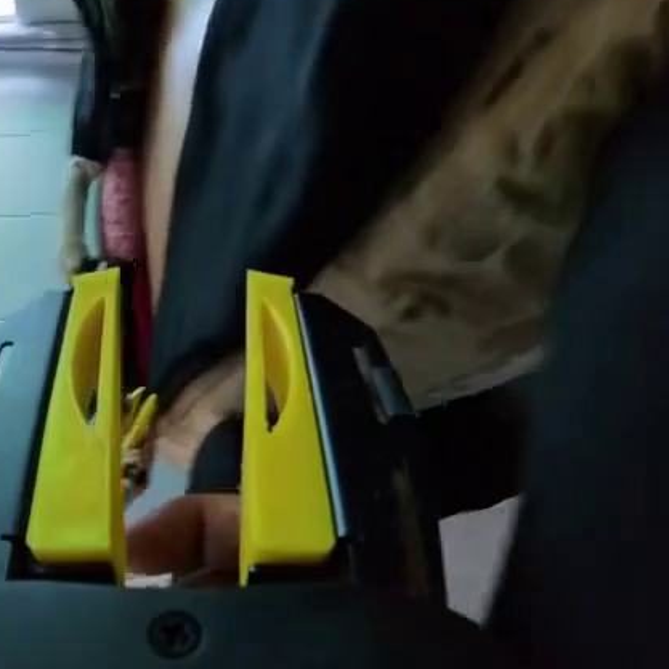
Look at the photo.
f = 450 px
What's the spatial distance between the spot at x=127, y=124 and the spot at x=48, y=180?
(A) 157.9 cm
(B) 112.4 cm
A
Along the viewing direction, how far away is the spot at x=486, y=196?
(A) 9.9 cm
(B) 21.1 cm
B
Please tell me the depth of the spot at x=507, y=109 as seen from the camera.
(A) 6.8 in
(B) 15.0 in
A
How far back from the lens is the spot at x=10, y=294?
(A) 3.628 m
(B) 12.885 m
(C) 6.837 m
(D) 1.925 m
D
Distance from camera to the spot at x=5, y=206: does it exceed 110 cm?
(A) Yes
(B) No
A
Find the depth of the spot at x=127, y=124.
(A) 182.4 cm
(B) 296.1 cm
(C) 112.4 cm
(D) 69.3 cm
C
